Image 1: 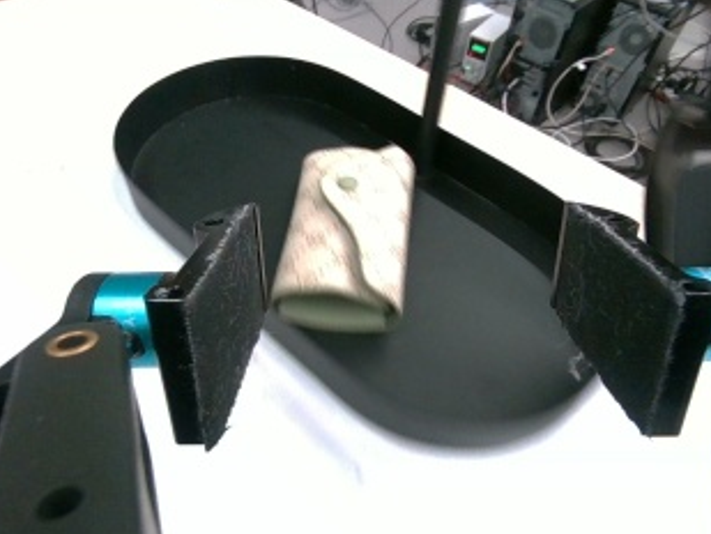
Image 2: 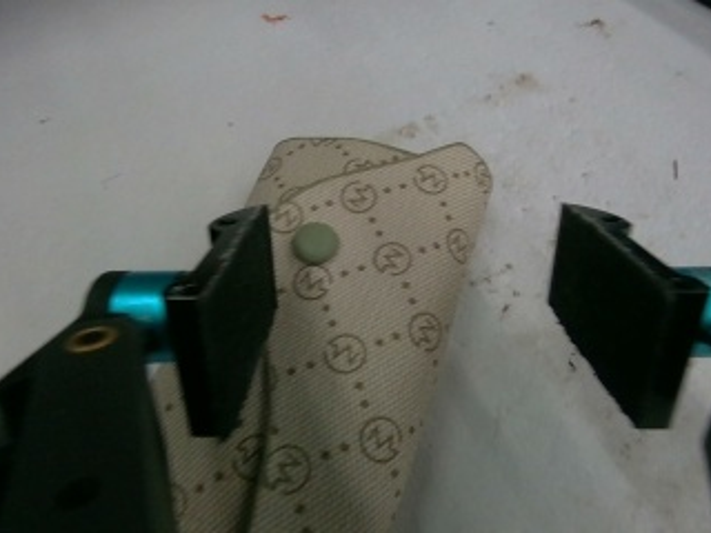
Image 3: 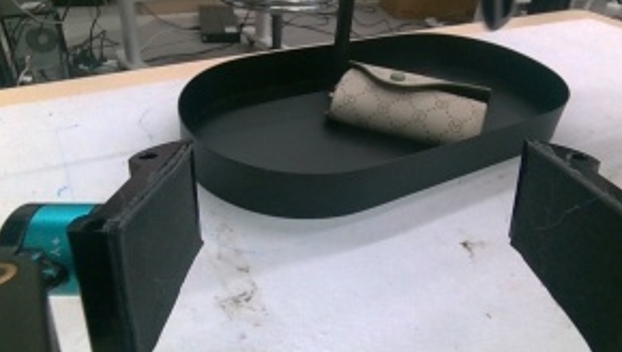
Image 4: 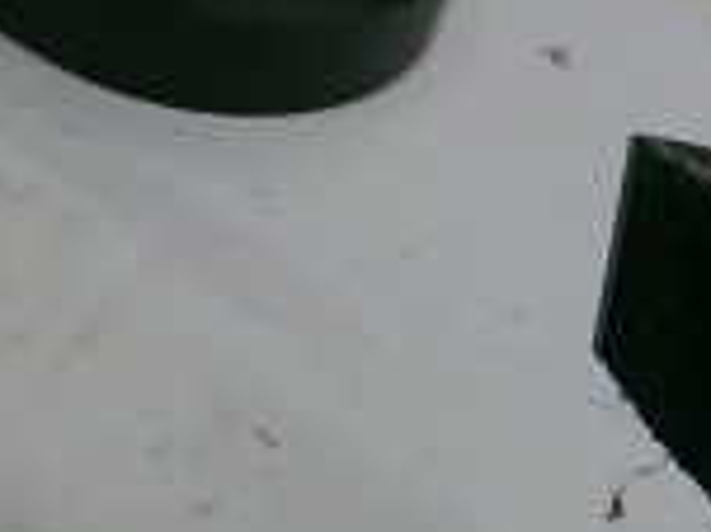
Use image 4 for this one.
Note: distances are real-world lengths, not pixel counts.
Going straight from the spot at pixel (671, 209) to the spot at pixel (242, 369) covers 0.122 meters.
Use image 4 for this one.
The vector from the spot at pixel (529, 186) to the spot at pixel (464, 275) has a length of 0.043 meters.
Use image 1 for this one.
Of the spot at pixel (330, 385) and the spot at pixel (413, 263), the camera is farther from the spot at pixel (413, 263).
